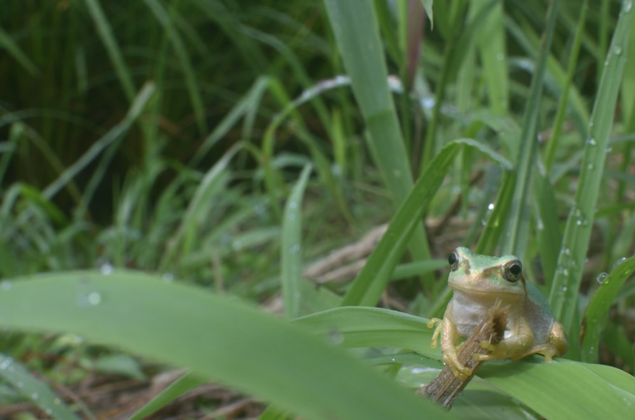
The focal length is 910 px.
Question: Need the closer of the green frog and the green grass blade near (405, 226) to the camera.
Answer: the green frog

Question: Find the true width of the brown twig.
Answer: about 0.004 m

